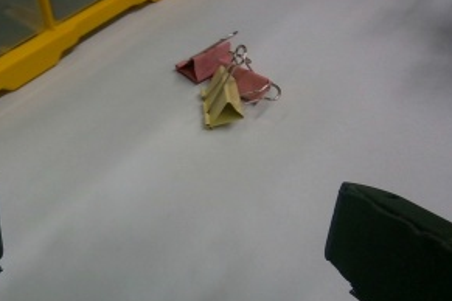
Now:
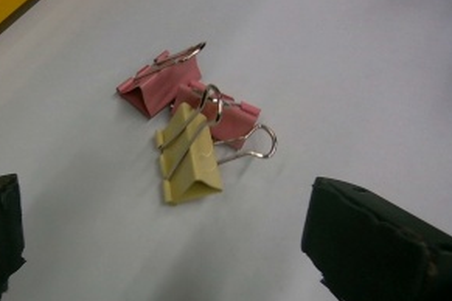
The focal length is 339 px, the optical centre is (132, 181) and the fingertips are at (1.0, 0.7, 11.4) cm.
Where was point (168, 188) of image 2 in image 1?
[207, 117]
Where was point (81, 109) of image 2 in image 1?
[150, 77]
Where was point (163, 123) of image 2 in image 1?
[206, 86]
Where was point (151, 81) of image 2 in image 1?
[200, 57]
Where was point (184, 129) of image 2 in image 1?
[220, 79]
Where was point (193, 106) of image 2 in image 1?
[227, 66]
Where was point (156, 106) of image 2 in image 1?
[202, 74]
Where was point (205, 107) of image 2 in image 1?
[235, 72]
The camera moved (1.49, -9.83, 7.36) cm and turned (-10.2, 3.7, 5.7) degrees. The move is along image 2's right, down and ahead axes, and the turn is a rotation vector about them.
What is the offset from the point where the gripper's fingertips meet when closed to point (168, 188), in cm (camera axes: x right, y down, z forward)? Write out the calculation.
Match in image 1: (207, 117)
Lens distortion: small
With the camera's turn undone = (207, 117) rotated by (10.2, -3.7, -5.7) degrees = (178, 46)
Disparity in y = 46 - 188 = -142 px
Pixels from centre = 46 - 181 = -135 px
Depth = (focal length * move down - pixels from centre * move ahead) / disparity = (339 * (-9.83) - (-135) * 7.36) / (-142) = (-3332.37 - (-993.6)) / (-142) = -2338.77 / (-142) = 16.5 cm
Right of the camera = (x - centre x) * depth / focal length = (168 - 132) * 16.5 / 339 = 1.8 cm
Down from the camera = (y - centre y) * depth / focal length = (188 - 181) * 16.5 / 339 = 0.3 cm
From the fingertips = (right, down, depth) - fingertips = (1.8, 0.3, 16.5) - (1.0, 0.7, 11.4) = (0.8, -0.4, 5.1) cm
Between the fingers? no
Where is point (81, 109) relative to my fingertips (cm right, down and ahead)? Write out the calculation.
Match in image 1: (150, 77)
Lens distortion: small
With the camera's turn undone = (150, 77) rotated by (10.2, -3.7, -5.7) degrees = (114, 6)
Disparity in y = 6 - 109 = -103 px
Pixels from centre = 6 - 181 = -175 px
Depth = (focal length * move down - pixels from centre * move ahead) / disparity = (339 * (-9.83) - (-175) * 7.36) / (-103) = (-3332.37 - (-1288)) / (-103) = -2044.37 / (-103) = 19.8 cm
Right of the camera = (x - centre x) * depth / focal length = (81 - 132) * 19.8 / 339 = -3.0 cm
Down from the camera = (y - centre y) * depth / focal length = (109 - 181) * 19.8 / 339 = -4.2 cm
From the fingertips = (right, down, depth) - fingertips = (-3.0, -4.2, 19.8) - (1.0, 0.7, 11.4) = (-4.0, -4.9, 8.4) cm
Between the fingers? no
